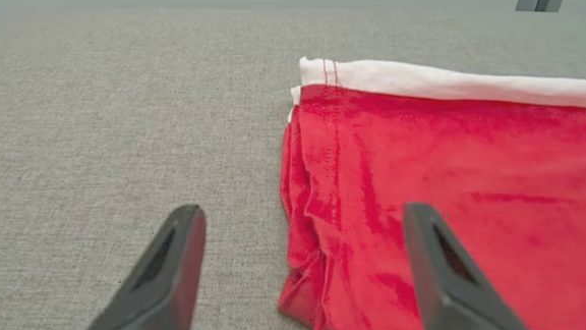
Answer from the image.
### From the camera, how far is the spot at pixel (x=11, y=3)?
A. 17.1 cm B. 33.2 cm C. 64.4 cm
C.

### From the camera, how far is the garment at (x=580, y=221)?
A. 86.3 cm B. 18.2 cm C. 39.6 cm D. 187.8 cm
B.

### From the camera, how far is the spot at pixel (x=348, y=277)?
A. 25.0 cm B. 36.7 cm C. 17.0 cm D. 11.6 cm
C.

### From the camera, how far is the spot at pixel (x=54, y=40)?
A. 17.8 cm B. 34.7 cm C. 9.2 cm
B.

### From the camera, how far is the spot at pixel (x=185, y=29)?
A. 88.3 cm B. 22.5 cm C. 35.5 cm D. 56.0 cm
C.

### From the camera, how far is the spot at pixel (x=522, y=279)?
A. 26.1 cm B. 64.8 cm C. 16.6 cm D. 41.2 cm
C.

